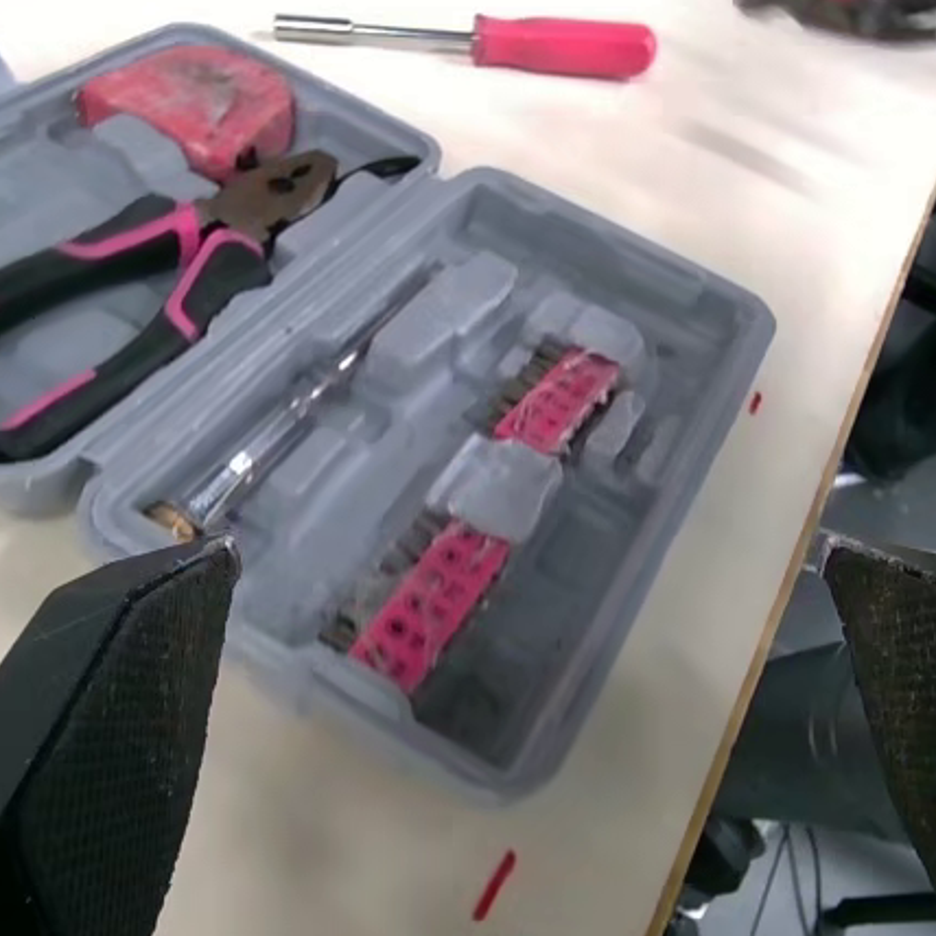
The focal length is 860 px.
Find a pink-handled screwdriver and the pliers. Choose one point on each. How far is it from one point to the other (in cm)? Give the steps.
Pink-handled screwdriver: pixel (552, 47), depth: about 39.3 cm
Pliers: pixel (217, 237), depth: about 25.6 cm
Difference in the image plane: about 17.4 cm
Depth difference = 39.3 - 25.6 = 13.7 cm
Straight-line distance = sqrt(difference in the image plane^2 + depth difference^2) = sqrt(17.4^2 + 13.7^2) = 22.1 cm
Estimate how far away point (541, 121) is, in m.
0.372
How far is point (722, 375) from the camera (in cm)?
27.0
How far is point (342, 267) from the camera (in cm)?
26.1
